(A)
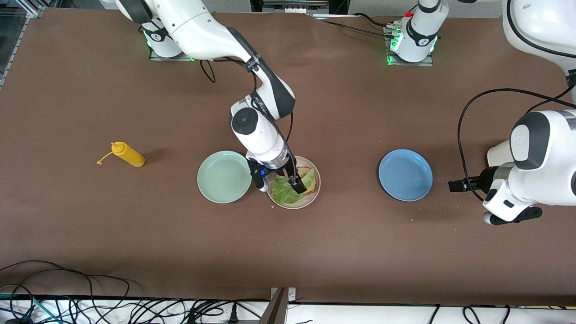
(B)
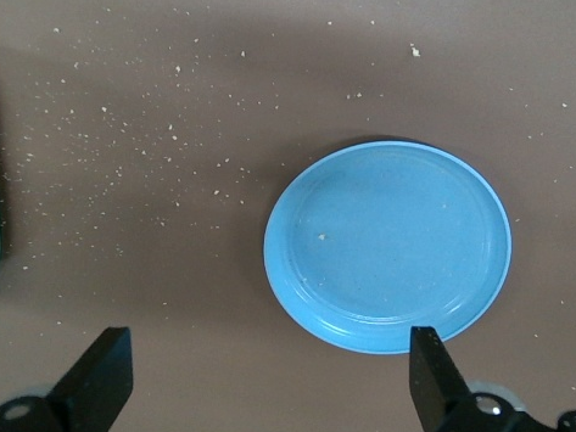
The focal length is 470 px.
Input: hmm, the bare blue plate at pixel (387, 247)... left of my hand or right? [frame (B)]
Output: Right
